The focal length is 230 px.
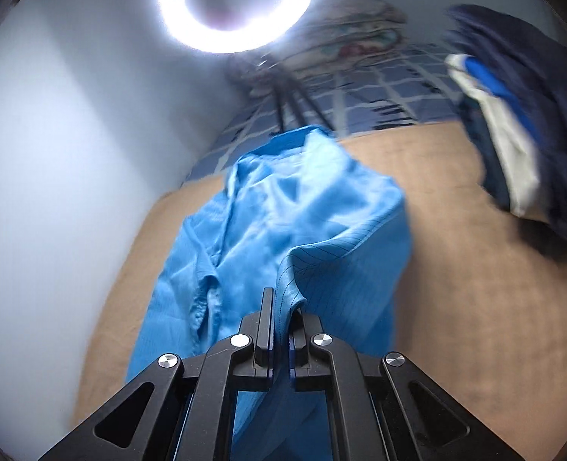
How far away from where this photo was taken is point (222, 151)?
2.131ft

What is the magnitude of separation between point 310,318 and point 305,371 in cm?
2.7

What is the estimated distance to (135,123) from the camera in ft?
1.53

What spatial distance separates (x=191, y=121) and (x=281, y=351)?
741 mm

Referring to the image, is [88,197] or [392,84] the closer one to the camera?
[88,197]

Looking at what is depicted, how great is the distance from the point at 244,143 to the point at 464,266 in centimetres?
59.7

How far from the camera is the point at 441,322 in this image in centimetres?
15.6

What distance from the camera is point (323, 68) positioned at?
2.580 ft

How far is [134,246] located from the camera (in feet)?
1.49

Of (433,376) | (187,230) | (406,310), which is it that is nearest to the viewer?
(433,376)

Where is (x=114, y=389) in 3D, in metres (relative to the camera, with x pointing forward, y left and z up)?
(0.232, 0.258, -0.243)

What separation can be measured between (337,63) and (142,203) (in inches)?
33.99

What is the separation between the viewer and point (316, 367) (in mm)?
69

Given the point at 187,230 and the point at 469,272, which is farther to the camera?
the point at 187,230

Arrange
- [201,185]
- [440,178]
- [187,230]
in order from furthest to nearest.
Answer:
1. [201,185]
2. [187,230]
3. [440,178]

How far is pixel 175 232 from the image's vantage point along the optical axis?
424 millimetres

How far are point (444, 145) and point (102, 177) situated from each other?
25.32 inches

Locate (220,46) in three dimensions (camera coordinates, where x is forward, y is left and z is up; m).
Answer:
(0.325, 0.111, 0.337)

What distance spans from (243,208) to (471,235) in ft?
0.93

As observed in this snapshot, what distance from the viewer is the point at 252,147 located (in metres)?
0.57

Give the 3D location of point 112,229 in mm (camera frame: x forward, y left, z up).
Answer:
(414, 366, 4)

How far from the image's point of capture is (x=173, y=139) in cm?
58.5
